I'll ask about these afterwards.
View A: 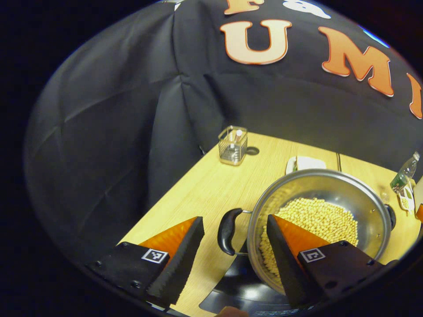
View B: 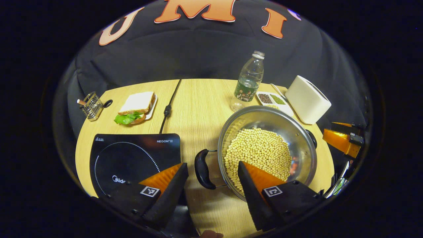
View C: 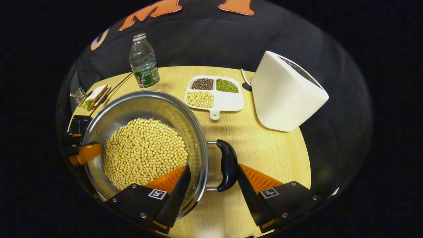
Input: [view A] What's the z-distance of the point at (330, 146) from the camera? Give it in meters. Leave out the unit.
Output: 0.484
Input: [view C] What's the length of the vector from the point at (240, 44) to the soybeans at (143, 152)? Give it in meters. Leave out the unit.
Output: 0.567
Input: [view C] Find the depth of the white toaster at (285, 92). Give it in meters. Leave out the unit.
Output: 0.146
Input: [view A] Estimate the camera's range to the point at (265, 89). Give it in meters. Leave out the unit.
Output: 0.508
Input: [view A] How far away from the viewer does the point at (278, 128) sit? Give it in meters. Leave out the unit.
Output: 0.596
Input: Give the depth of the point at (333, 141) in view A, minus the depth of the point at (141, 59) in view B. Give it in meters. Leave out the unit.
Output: 0.118
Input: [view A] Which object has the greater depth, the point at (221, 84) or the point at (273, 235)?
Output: point at (221, 84)
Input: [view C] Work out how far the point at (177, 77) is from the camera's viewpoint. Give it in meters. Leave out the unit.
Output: 0.319
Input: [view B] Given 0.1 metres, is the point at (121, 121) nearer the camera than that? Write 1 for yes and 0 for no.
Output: 0
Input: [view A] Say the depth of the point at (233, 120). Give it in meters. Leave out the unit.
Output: 0.710
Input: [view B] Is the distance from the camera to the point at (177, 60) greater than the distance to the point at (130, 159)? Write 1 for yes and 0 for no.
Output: 1
